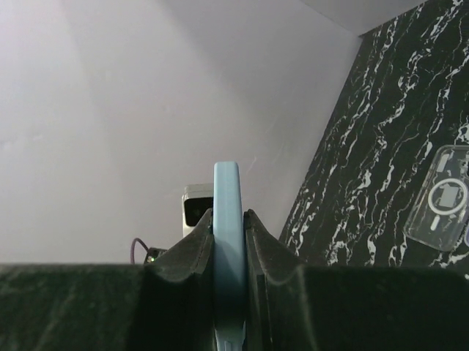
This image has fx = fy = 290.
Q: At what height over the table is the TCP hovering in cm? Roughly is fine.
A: 35
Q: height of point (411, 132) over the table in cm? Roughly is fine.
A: 0
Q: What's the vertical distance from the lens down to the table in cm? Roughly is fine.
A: 39
